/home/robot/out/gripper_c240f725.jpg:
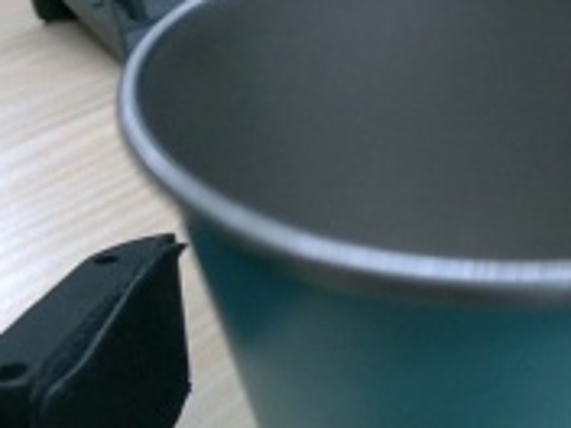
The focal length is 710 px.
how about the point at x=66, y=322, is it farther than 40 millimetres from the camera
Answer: Yes.
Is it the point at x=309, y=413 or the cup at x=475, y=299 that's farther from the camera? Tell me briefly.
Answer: Looks like the point at x=309, y=413.
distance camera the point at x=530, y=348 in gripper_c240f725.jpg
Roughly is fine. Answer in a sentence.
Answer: The depth is 54 millimetres.
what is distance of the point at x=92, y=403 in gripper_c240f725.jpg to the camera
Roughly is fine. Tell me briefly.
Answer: Depth: 77 millimetres.
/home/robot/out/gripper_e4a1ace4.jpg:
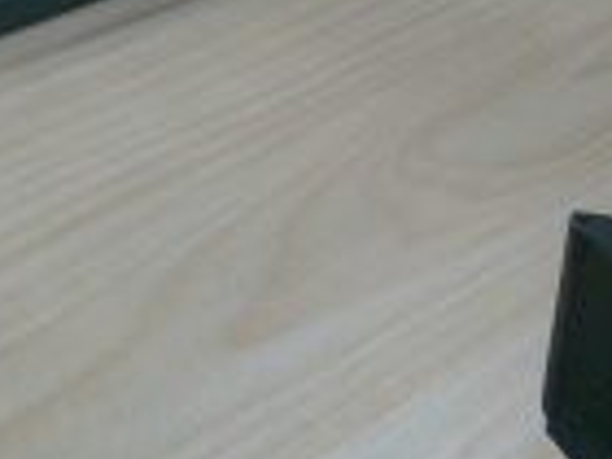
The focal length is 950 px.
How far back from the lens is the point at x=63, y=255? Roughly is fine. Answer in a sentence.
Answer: The camera is 230 millimetres from the point at x=63, y=255.
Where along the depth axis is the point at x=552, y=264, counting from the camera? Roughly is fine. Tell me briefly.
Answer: Maybe 251 millimetres.
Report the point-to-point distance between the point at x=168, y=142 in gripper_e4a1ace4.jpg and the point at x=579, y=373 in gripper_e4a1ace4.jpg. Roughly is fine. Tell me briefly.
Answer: Straight line: 188 millimetres.
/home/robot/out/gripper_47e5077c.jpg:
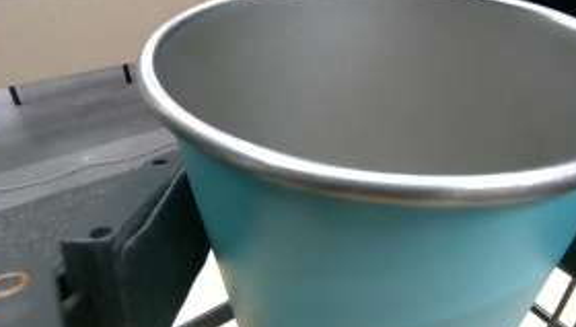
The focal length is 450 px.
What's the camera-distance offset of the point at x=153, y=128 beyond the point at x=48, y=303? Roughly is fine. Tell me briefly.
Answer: Roughly 1658 millimetres farther from the camera.
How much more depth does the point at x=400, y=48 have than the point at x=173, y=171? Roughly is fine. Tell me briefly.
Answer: by 27 millimetres
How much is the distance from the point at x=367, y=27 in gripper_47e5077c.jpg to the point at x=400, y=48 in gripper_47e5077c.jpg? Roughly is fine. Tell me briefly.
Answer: About 10 millimetres.
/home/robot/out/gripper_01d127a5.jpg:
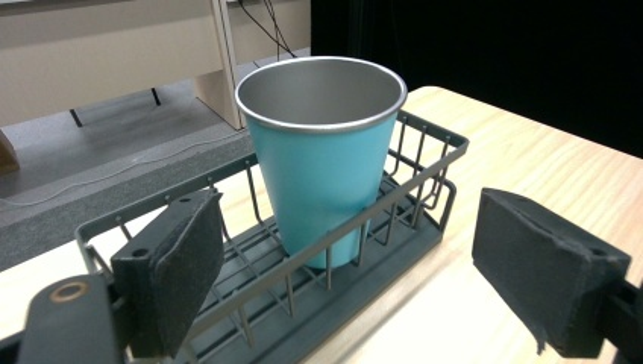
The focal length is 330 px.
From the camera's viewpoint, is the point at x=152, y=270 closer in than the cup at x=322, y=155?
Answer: Yes.
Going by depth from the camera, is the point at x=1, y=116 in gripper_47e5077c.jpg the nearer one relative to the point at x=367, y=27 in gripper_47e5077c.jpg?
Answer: No.
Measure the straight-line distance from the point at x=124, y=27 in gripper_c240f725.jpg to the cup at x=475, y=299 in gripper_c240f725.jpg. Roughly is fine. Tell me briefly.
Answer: Best guess: 326 millimetres.
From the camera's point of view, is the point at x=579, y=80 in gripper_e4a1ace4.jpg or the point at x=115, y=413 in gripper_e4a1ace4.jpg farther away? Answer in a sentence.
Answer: The farther one is the point at x=579, y=80 in gripper_e4a1ace4.jpg.
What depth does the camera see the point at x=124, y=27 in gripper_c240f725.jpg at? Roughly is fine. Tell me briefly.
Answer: 349 millimetres.
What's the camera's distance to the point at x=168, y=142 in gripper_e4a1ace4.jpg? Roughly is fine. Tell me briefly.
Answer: Around 272 millimetres.
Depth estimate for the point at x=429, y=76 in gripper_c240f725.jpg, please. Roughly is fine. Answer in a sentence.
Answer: That's 119 millimetres.
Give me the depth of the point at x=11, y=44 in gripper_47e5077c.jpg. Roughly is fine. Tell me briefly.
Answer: 1238 millimetres.
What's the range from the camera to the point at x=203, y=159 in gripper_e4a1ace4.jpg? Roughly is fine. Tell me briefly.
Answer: Looks like 268 millimetres.
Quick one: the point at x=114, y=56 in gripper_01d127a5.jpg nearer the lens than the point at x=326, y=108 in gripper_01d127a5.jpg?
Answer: No.
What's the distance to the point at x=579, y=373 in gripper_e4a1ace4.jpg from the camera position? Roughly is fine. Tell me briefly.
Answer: About 100 millimetres from the camera.
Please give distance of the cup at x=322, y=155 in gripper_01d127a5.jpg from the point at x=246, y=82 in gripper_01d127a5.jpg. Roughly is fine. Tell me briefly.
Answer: Somewhere around 65 millimetres.
